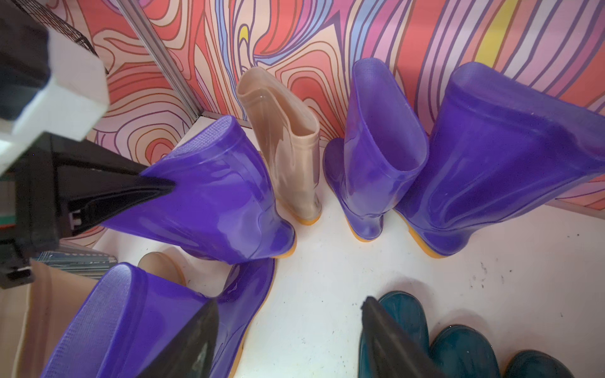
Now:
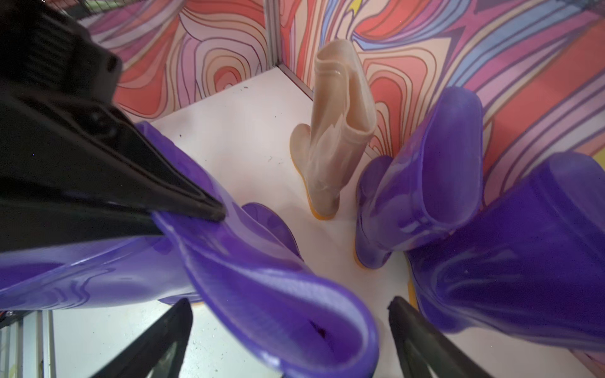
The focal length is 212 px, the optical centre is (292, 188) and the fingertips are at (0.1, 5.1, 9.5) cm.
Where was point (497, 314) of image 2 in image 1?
[483, 211]
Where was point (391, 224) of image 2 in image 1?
[372, 192]
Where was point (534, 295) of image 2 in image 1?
[499, 181]
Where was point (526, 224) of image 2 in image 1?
[464, 133]
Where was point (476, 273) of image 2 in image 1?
[453, 189]
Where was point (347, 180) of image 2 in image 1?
[317, 177]
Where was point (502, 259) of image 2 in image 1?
[463, 167]
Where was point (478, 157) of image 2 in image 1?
[405, 104]
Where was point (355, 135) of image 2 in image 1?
[307, 140]
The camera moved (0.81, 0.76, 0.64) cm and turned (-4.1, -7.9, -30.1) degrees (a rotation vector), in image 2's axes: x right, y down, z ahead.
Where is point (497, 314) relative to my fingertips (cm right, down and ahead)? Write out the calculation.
Same point in image 1: (483, 211)
Lens distortion: small
Corrected for the turn = (483, 211) rotated by (4.1, 7.9, 30.1) degrees = (497, 310)
Disparity in y = 310 - 314 = -4 px, too small to triangulate
Depth ≈ 21.8 cm
Right of the camera ≈ 21.2 cm
Down from the camera ≈ 12.1 cm
From the fingertips = (right, down, depth) - fingertips = (21.2, 12.1, 21.8) - (0.1, 5.1, 9.5) = (21.1, 7.0, 12.3) cm
Between the fingers? no
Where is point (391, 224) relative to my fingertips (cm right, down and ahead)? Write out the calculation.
Same point in image 1: (372, 192)
Lens distortion: small
Corrected for the turn = (372, 192) rotated by (4.1, 7.9, 30.1) degrees = (396, 227)
Disparity in x = 396 - 391 = 5 px, too small to triangulate
Depth ≈ 24.1 cm
Right of the camera ≈ 11.4 cm
Down from the camera ≈ 3.8 cm
From the fingertips = (right, down, depth) - fingertips = (11.4, 3.8, 24.1) - (0.1, 5.1, 9.5) = (11.3, -1.3, 14.6) cm
Between the fingers? no
